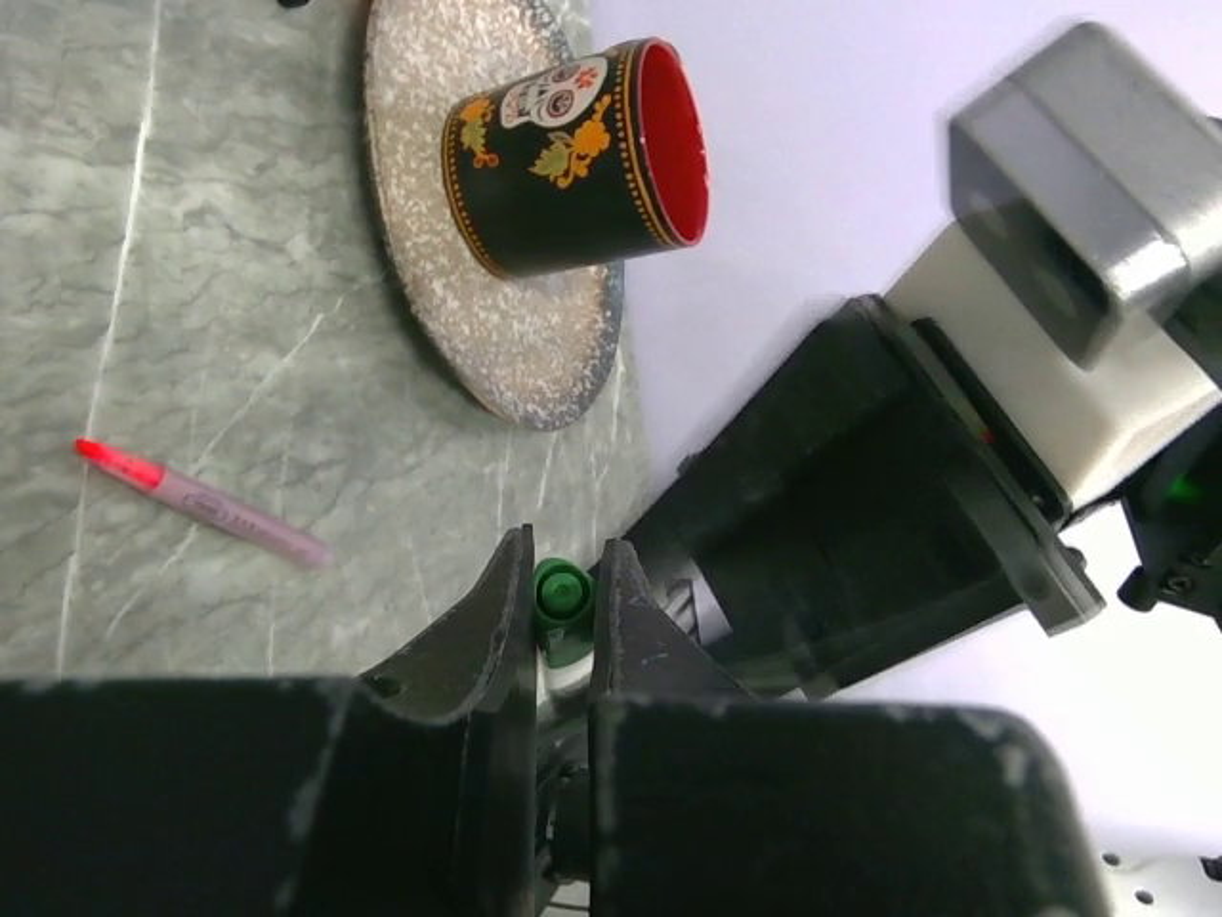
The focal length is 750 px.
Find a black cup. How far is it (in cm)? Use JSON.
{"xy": [575, 167], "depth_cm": 35.6}
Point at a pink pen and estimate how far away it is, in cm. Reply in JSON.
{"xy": [159, 482], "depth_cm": 24.1}
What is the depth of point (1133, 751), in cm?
58.9
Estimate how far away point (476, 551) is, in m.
0.41
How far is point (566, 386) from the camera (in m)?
0.49
